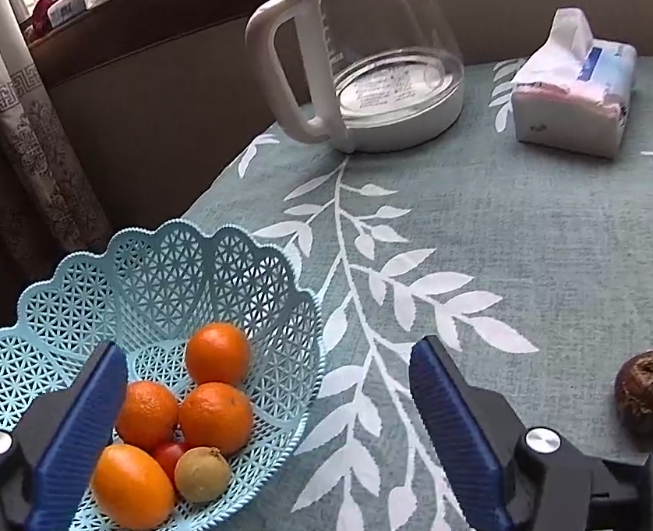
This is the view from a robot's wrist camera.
### What's the as-the-crow-flies distance from pixel x=345, y=491 to pixel x=86, y=334 in cm? No need to be exact. Tell me briefly.
20cm or so.

### I'd like the distance from the camera to pixel x=643, y=254. Measure in cm. No need to be exact. Tell me briefly.
Close to 25cm.

### Along the viewing direction, how far away is pixel x=345, y=491 in cm? No need to be exact. Tell me briefly.
Maybe 21cm.

### What's the range from the camera to pixel x=86, y=334 in cm? No need to be exact. Answer in a sentence.
I'd estimate 30cm.

